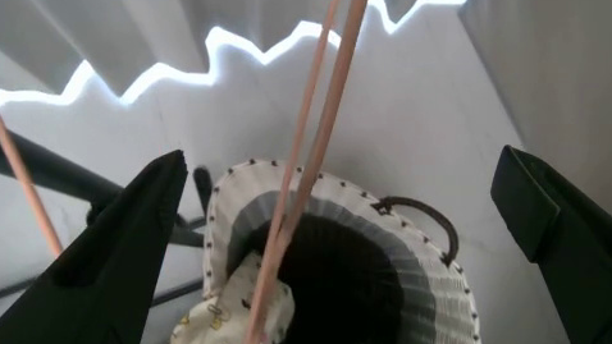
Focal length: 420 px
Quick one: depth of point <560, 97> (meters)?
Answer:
1.047 m
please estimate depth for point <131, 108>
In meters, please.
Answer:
1.095 m
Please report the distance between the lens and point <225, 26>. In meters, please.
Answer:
1.052 m
